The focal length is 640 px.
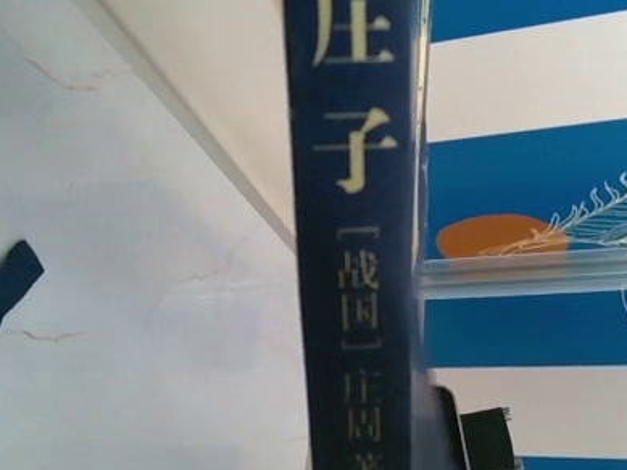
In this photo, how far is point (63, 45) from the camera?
1.481 ft

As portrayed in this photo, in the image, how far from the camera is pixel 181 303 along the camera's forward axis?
544 millimetres

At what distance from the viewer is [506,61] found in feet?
1.707

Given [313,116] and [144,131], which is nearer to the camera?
[313,116]

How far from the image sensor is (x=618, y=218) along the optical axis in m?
0.702

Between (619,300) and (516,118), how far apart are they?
331 millimetres

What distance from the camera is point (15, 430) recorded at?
1.233 feet

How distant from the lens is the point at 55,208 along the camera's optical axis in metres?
0.426

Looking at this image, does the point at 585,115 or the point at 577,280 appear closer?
the point at 585,115

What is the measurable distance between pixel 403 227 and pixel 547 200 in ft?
2.244

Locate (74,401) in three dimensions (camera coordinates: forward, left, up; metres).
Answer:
(0.422, 0.157, -0.111)

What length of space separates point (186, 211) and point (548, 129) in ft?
1.112

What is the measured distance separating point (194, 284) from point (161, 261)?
0.158 feet

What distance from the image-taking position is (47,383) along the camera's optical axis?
0.403m

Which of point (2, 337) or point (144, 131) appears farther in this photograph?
point (144, 131)

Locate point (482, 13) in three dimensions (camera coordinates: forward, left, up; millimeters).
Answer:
(480, -127, 165)

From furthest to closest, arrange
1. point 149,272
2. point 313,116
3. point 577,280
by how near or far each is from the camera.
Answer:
point 577,280
point 149,272
point 313,116

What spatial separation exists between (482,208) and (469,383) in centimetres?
22.9

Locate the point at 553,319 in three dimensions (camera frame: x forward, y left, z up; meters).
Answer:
(0.784, -0.307, -0.108)

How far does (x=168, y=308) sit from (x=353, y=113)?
498mm

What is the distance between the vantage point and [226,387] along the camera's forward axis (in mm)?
599

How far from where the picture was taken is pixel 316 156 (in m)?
0.049

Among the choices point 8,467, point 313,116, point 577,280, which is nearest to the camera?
point 313,116
